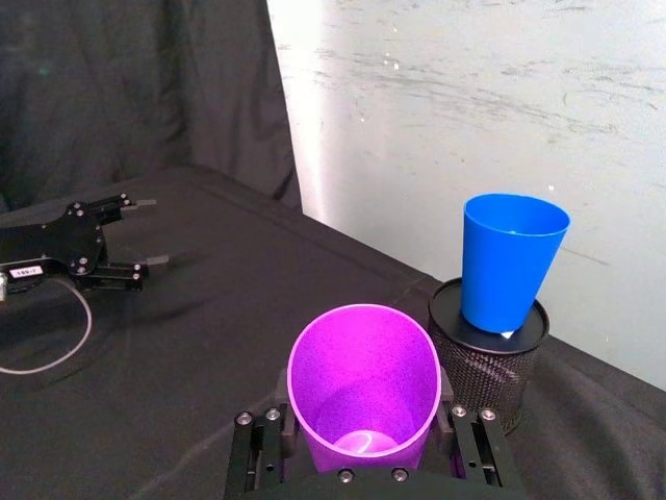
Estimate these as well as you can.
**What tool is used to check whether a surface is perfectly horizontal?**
A spirit level

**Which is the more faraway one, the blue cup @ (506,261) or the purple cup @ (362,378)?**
blue cup

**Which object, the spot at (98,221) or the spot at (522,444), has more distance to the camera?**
spot at (98,221)

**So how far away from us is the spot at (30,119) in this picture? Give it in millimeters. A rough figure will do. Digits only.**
683

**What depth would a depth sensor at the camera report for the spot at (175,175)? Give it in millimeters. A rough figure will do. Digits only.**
804

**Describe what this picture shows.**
A gripper holds a purple cup above a black cloth surface, with a blue cup standing on a black mesh container beside a pale, scuffed wall and another robotic gripper at the left.

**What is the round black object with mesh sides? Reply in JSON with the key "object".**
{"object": "mesh container"}

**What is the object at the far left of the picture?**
A black robotic gripper

